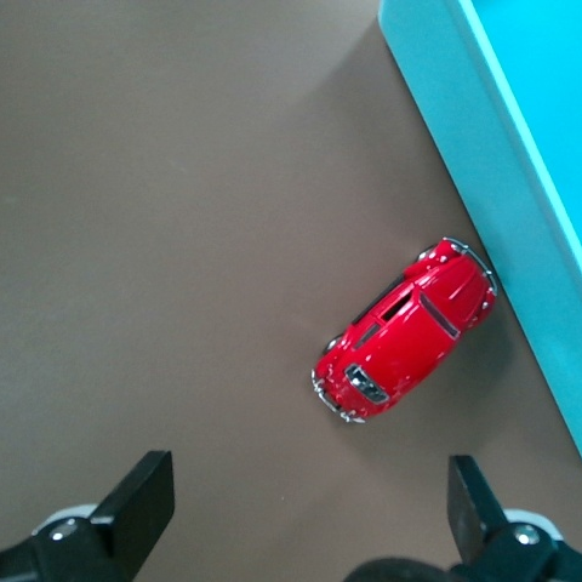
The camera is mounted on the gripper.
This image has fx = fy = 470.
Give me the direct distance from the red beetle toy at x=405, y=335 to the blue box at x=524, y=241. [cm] around 6.5 centimeters
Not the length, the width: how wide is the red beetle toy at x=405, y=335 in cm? around 4.2 centimeters
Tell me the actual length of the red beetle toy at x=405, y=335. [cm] around 10.2 centimeters
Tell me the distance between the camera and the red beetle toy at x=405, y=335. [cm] around 21.4 centimeters
